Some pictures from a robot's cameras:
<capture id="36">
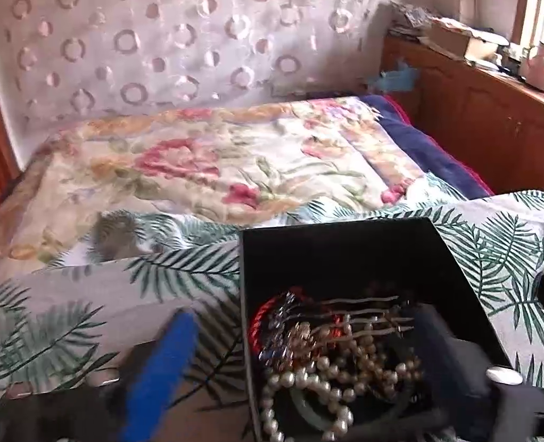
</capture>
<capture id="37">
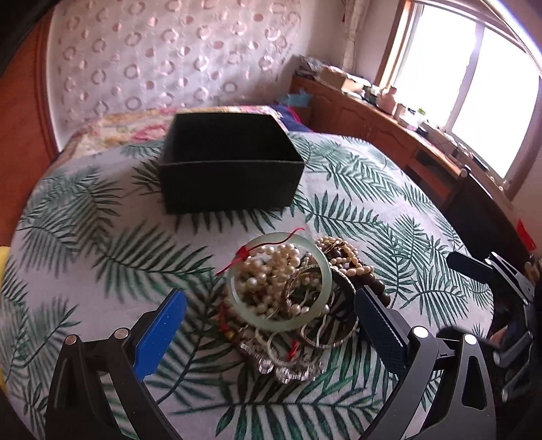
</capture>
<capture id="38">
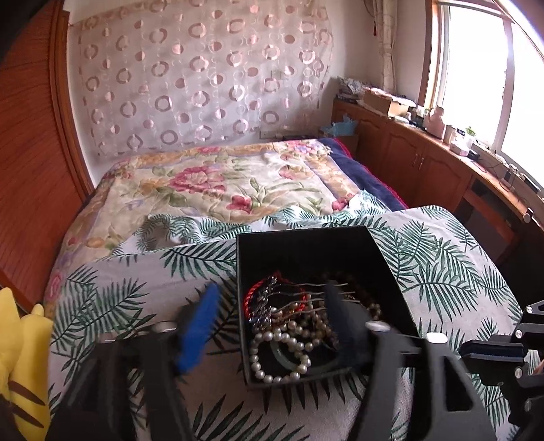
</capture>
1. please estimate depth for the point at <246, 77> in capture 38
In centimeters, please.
Roughly 152.7 centimeters.
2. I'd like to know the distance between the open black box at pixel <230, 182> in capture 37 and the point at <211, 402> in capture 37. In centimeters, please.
Best guess: 16.9 centimeters.
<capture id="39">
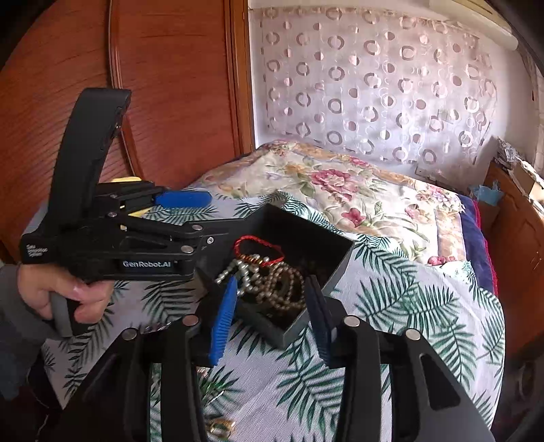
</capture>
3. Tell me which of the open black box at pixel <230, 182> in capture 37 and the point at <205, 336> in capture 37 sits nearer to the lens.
The point at <205, 336> in capture 37 is in front.
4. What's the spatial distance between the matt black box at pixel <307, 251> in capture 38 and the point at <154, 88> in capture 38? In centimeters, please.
Looks like 189.0 centimeters.
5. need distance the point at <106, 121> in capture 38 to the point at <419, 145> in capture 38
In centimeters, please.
About 246.8 centimeters.
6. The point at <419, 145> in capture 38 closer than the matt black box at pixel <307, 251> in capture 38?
No
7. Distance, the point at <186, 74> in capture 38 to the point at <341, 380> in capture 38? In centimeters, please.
approx 196.7 centimeters
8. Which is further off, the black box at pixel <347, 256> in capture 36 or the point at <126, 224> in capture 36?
The point at <126, 224> in capture 36 is further away.
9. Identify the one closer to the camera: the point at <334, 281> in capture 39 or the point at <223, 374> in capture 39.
It's the point at <223, 374> in capture 39.
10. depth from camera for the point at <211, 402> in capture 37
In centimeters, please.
Looks like 9.4 centimeters.
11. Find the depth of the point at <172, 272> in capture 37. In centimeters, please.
That's 14.8 centimeters.
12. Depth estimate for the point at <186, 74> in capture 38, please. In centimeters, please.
135.9 centimeters or so.
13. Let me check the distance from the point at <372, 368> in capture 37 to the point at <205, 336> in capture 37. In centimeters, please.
The distance is about 13.0 centimeters.
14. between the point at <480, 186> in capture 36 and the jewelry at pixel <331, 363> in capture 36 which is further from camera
The point at <480, 186> in capture 36 is the more distant one.
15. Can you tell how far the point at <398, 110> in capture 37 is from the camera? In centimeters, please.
Approximately 116.6 centimeters.
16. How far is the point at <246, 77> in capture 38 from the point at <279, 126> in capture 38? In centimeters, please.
approx 57.8 centimeters
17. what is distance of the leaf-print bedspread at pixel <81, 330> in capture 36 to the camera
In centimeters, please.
20.3 centimeters from the camera.
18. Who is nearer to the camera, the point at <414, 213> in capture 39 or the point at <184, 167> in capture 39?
That would be the point at <414, 213> in capture 39.
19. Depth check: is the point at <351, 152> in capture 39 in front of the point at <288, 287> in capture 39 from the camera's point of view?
No
